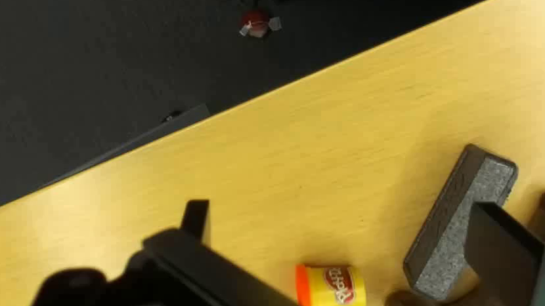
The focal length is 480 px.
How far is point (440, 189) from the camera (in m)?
0.423
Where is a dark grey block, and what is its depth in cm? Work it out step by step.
Location: (482, 177)
Edges: (420, 292), (494, 155)
Size in the image = √((494 − 420)² + (292 − 155)²) = 156 px
True size ≈ 12.3 cm
Distance = focal length × true size / size in the image = 480 × 12.3 / 156 = 37.8 cm
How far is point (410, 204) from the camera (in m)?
0.429
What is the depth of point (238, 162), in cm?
44.0
